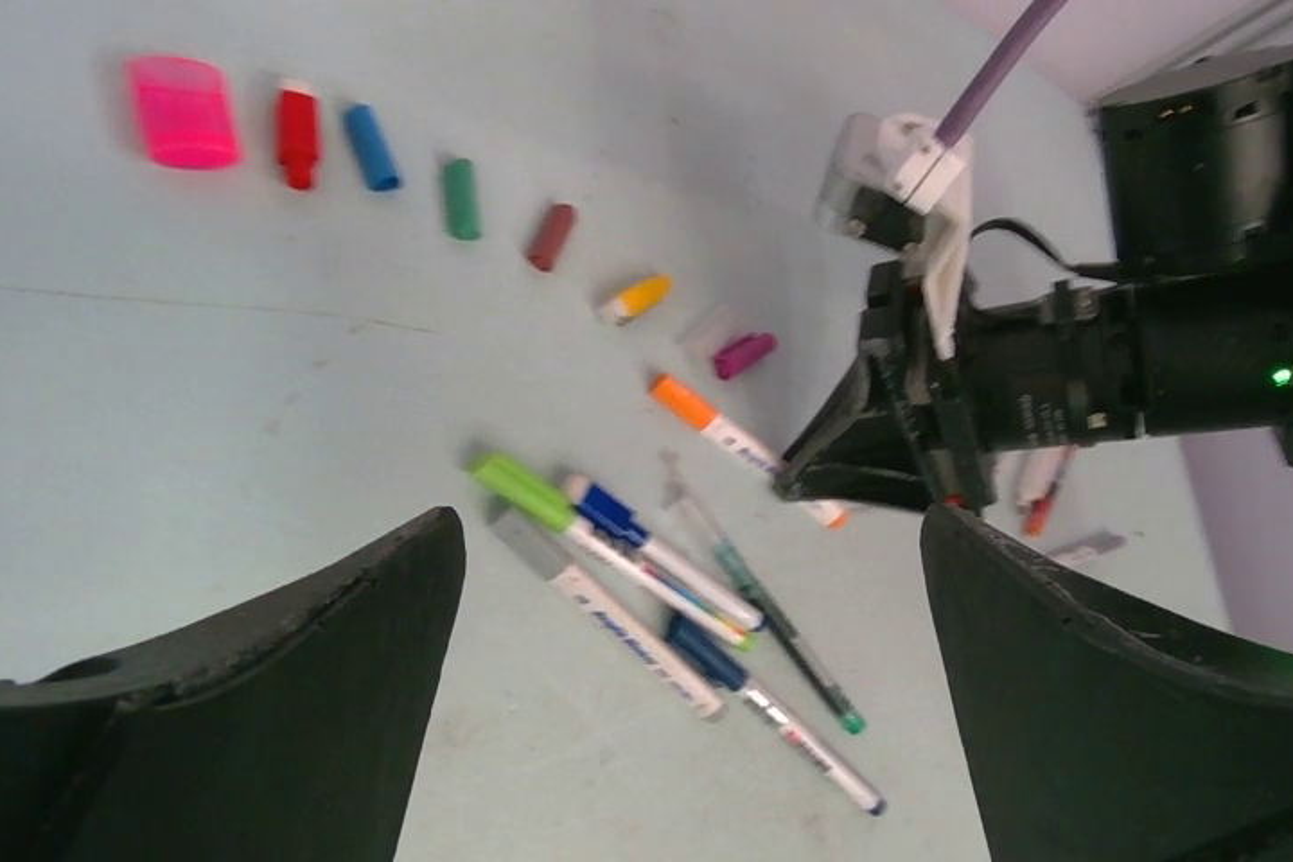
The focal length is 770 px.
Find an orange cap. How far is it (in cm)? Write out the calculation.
Pixel: (670, 394)
Endpoints: (654, 381), (710, 423)
Apparent span = sqrt((710 - 654)**2 + (423 - 381)**2) = 70 px
Actual span ~ 3.2 cm
Distance from the camera = focal length * actual span / apparent span = 770 * 3.2 / 70 = 35.2 cm
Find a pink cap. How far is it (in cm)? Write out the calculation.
Pixel: (178, 90)
Endpoints: (171, 55), (195, 168)
Apparent span = sqrt((195 - 171)**2 + (168 - 55)**2) = 116 px
Actual span ~ 3.7 cm
Distance from the camera = focal length * actual span / apparent span = 770 * 3.7 / 116 = 24.6 cm
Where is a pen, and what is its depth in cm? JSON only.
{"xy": [686, 638], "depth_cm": 31.2}
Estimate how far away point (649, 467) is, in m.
0.33
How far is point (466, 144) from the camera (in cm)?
32.0
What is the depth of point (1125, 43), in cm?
75.5
